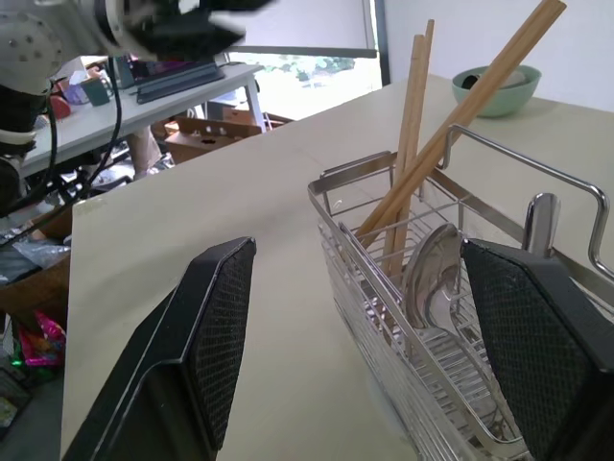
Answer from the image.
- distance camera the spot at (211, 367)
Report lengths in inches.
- I'd estimate 2.6 in.
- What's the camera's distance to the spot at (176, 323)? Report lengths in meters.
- Roughly 0.064 m from the viewpoint.
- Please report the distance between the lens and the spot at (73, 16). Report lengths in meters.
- Its depth is about 0.291 m.
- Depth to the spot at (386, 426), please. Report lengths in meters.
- The spot at (386, 426) sits about 0.267 m away.
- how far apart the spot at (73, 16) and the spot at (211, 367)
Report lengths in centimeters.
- 33.7 cm or so.
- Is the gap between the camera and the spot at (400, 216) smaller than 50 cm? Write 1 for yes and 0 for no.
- 1
